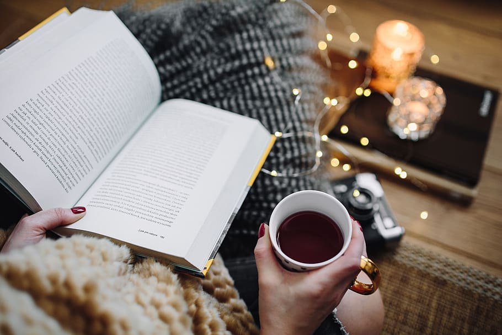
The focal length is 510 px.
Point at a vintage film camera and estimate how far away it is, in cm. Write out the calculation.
Location: (369, 209)
Endpoints: (348, 177), (393, 246)
Apparent size = sqrt((393 - 348)^2 + (246 - 177)^2) = 82 px
Actual size ≈ 11.2 cm
Distance = focal length * actual size / apparent size = 510 * 11.2 / 82 = 69.7 cm
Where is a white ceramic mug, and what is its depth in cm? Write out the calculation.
Location: (331, 213)
Endpoints: (282, 200), (378, 285)
Apparent size = sqrt((378 - 282)^2 + (285 - 200)^2) = 128 px
Actual size ≈ 12.3 cm
Distance = focal length * actual size / apparent size = 510 * 12.3 / 128 = 49.0 cm
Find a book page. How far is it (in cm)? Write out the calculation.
Location: (177, 179)
Endpoints: (101, 234), (256, 121)
Apparent size = sqrt((256 - 101)^2 + (234 - 121)^2) = 192 px
Actual size ≈ 20.7 cm
Distance = focal length * actual size / apparent size = 510 * 20.7 / 192 = 55.0 cm
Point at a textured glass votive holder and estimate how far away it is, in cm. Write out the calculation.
Location: (416, 108)
Endpoints: (401, 138), (430, 80)
Apparent size = sqrt((430 - 401)^2 + (138 - 80)^2) = 65 px
Actual size ≈ 9.7 cm
Distance = focal length * actual size / apparent size = 510 * 9.7 / 65 = 76.1 cm
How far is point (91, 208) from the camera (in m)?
0.52
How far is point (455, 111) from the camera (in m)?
0.80
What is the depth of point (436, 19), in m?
0.95
